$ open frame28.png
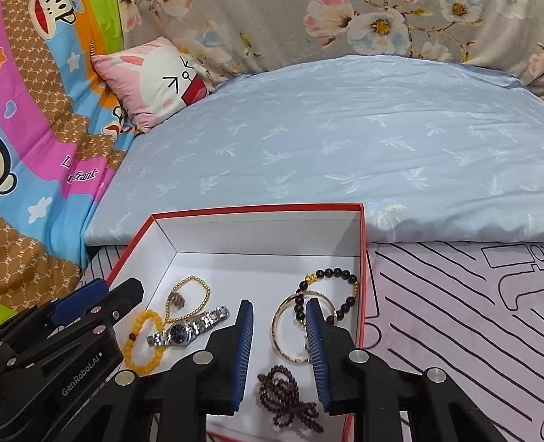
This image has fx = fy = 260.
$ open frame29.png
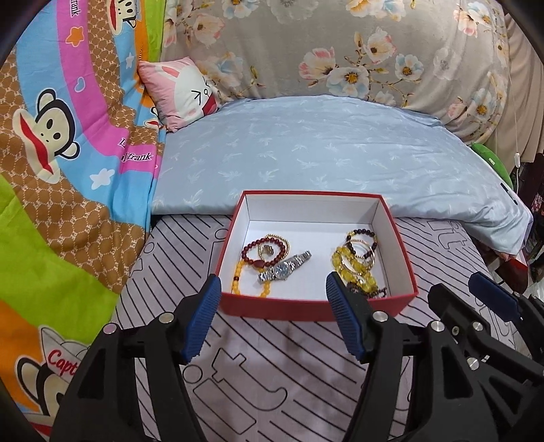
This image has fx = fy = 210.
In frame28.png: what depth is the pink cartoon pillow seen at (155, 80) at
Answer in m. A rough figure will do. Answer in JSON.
{"estimate_m": 0.70}
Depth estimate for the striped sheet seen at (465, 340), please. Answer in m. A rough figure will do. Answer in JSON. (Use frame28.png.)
{"estimate_m": 0.15}
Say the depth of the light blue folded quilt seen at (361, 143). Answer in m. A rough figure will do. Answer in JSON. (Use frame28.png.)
{"estimate_m": 0.35}
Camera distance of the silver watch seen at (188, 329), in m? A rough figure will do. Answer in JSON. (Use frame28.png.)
{"estimate_m": 0.22}
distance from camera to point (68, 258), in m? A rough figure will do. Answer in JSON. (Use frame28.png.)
{"estimate_m": 0.34}
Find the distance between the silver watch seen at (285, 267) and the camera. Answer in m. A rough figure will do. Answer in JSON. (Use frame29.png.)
{"estimate_m": 0.29}
